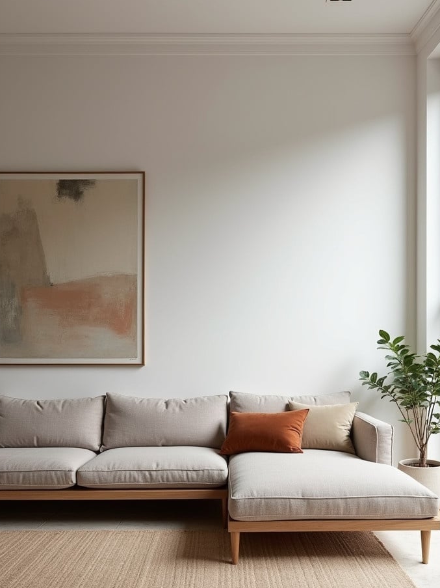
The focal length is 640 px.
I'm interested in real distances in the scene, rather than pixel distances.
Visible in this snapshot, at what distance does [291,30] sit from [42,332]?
111 inches

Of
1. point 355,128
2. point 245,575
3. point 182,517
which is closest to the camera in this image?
point 245,575

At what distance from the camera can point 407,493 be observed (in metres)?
3.15

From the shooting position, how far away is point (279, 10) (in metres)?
4.27

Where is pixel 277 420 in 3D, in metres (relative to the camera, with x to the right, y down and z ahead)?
(0.37, 0.80, 4.02)

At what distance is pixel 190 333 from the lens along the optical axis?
4.63 metres

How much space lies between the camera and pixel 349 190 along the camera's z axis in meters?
4.69

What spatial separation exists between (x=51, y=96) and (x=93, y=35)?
0.54 meters

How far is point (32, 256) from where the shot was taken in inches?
183

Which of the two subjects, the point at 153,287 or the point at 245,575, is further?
the point at 153,287

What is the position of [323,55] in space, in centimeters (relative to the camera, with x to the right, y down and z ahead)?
(77, -177, 471)

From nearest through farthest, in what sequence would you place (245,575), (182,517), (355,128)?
1. (245,575)
2. (182,517)
3. (355,128)

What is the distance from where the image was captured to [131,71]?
4724 mm

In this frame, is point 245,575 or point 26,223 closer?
point 245,575

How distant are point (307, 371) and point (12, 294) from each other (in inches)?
86.9

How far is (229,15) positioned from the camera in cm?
434

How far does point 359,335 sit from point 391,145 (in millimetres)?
1422

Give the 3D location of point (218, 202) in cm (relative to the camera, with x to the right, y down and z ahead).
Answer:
(-1, -67, 467)

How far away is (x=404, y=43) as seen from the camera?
4.68 metres

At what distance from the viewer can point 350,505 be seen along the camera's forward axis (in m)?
3.13

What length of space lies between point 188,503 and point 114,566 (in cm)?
127

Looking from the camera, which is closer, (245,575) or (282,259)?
(245,575)

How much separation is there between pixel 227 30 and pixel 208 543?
3425 mm
